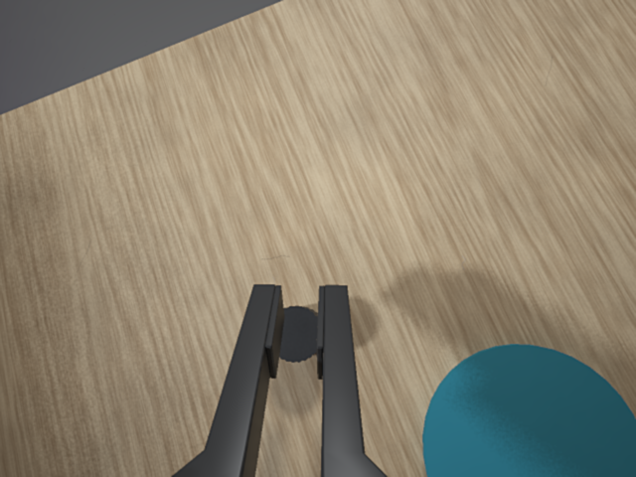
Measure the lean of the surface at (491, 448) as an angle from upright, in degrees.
90 degrees
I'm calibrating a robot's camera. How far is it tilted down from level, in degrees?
77 degrees
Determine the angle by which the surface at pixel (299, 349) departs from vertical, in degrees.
90 degrees
